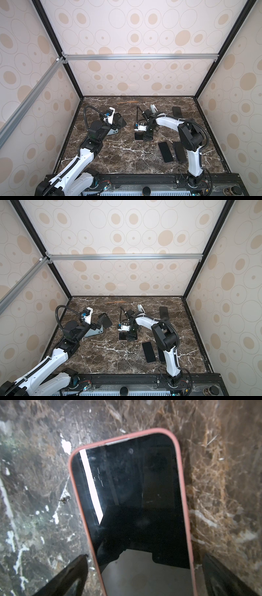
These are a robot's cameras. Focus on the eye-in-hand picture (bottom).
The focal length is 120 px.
gripper line-up move for the pink soft-rimmed phone case at (183, 496) (cm; use signs: + is left and down) = (-2.6, -5.0)
distance camera to the pink soft-rimmed phone case at (183, 496) (cm) = 7.8
